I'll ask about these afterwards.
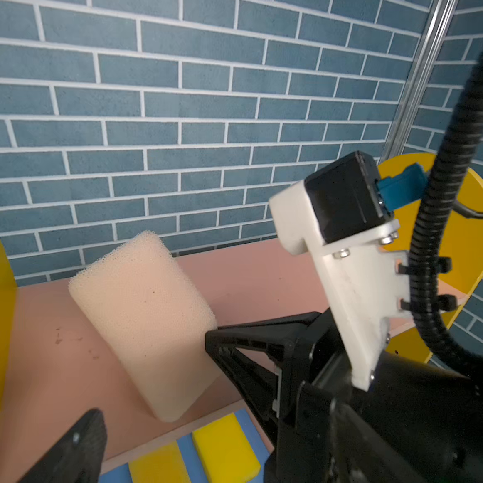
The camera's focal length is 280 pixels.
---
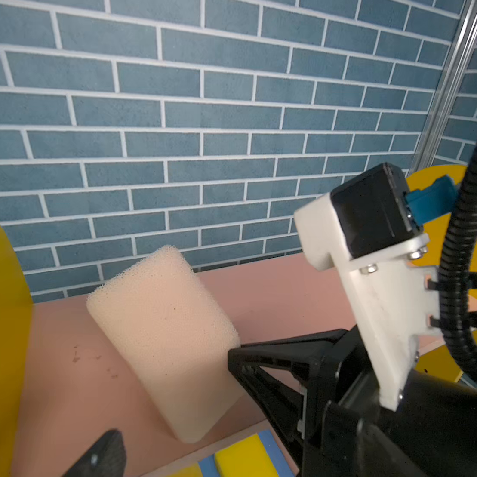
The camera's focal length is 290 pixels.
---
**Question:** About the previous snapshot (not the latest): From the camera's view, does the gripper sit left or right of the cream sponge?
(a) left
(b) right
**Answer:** b

